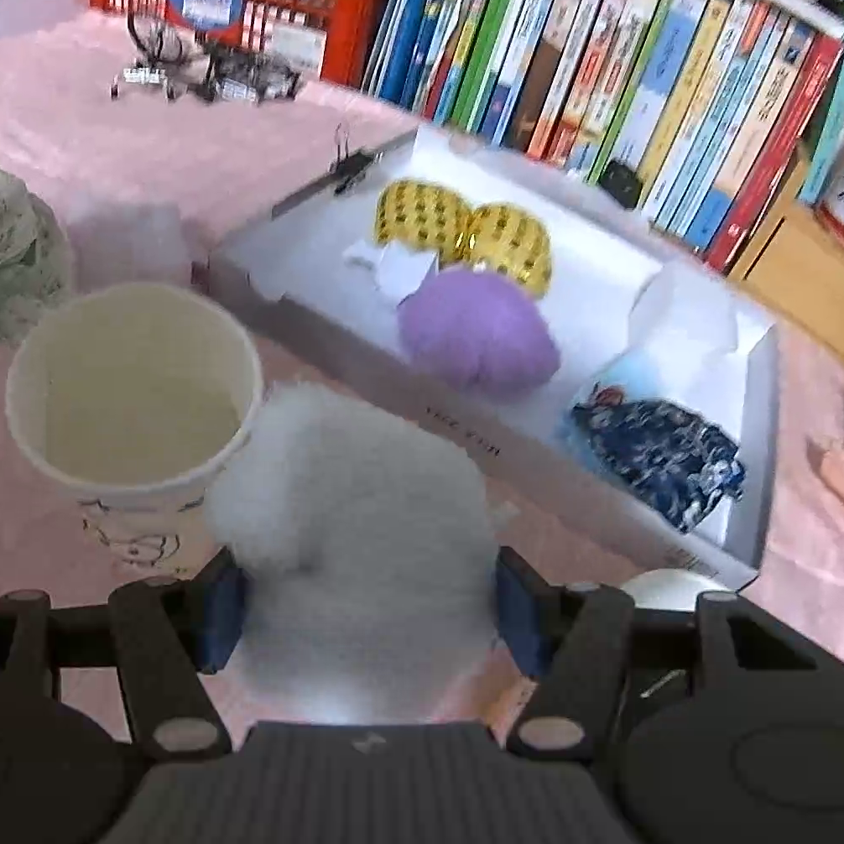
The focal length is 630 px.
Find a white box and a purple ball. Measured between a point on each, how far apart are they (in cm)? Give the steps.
White box: pixel (586, 310), depth ≈ 36.9 cm
Purple ball: pixel (473, 330), depth ≈ 29.1 cm
Gap across the image ≈ 8.8 cm
Depth gap = 36.9 - 29.1 = 7.8 cm
Straight-line distance = √(gap across the image² + depth gap²) = √(8.8² + 7.8²) = 11.8 cm
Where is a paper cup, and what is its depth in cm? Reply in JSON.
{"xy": [133, 390], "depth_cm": 18.5}
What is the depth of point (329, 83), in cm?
50.7
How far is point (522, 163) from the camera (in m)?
0.510
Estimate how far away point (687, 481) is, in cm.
23.5
